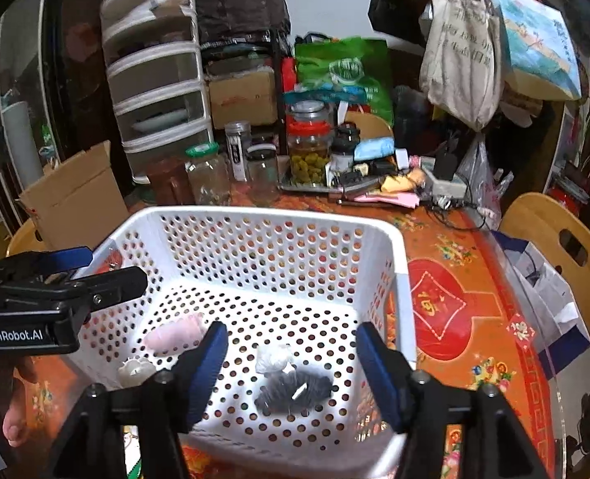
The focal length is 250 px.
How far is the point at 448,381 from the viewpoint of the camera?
0.664ft

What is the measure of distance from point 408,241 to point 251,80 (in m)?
0.762

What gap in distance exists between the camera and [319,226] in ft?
0.787

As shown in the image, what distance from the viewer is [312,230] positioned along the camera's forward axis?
24.4 cm

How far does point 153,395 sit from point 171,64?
1.941 feet

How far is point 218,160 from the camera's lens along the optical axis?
43.0 cm

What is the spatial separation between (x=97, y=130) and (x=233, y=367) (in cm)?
119.6

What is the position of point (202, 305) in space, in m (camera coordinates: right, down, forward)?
(-0.115, 0.081, 0.293)

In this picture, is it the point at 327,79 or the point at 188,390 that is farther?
the point at 327,79

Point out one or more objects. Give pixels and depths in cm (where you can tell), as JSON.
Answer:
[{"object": "cream spiky ball", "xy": [134, 371], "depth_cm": 18.8}, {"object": "white perforated basket", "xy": [270, 220], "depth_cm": 25.1}, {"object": "wooden chair", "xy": [563, 245]}]

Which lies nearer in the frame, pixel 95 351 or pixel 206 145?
pixel 95 351

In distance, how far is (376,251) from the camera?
0.738 ft

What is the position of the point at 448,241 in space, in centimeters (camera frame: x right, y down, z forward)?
(26.7, -0.1, 38.5)

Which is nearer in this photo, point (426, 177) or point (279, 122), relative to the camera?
point (426, 177)

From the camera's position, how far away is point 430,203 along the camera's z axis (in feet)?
1.526

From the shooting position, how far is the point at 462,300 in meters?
0.285

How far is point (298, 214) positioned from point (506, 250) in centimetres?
50.3

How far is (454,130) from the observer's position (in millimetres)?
693
